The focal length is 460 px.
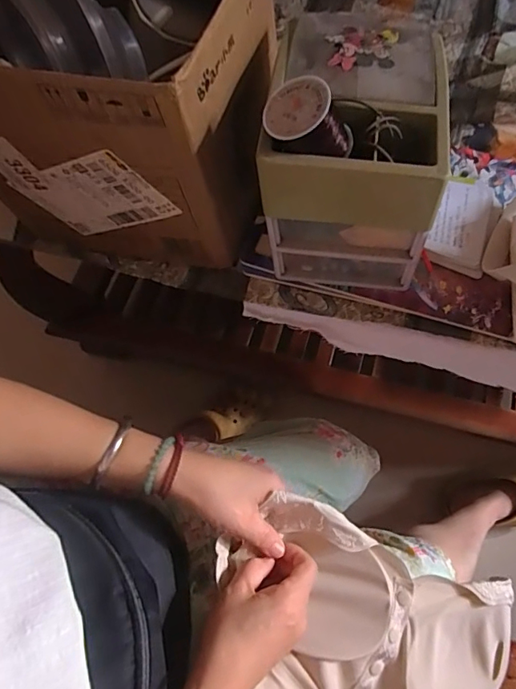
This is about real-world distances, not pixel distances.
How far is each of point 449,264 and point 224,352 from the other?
18.98 inches

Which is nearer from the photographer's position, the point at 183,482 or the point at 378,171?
the point at 378,171

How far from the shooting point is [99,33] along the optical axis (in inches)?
12.96

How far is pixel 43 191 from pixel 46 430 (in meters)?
0.196

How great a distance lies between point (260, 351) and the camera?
827mm

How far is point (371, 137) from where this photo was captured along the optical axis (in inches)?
12.15

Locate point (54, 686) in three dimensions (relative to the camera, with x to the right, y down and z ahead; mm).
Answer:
(-106, 188, 282)

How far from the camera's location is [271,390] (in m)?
0.864

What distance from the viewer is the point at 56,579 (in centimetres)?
31.3

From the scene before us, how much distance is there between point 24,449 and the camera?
0.387 metres

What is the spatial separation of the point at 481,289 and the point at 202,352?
0.528 m

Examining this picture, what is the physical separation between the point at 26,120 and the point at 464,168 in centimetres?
40.9

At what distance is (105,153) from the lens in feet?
1.150

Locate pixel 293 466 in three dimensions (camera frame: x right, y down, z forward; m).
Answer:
(0.048, 0.138, 0.527)

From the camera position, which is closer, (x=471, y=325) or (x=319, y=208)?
(x=319, y=208)

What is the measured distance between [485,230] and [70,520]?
435 millimetres

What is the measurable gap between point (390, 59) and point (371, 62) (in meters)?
0.015

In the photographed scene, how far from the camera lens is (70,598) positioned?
0.306 m

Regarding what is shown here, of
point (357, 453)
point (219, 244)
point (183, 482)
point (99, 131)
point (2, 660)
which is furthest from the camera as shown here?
point (357, 453)

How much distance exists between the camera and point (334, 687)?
38.2 cm

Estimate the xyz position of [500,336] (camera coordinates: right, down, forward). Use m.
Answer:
(0.231, -0.008, 0.397)

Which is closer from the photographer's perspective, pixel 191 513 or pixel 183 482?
pixel 183 482

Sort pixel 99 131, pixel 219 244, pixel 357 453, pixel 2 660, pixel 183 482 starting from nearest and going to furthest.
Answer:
pixel 2 660, pixel 99 131, pixel 183 482, pixel 219 244, pixel 357 453
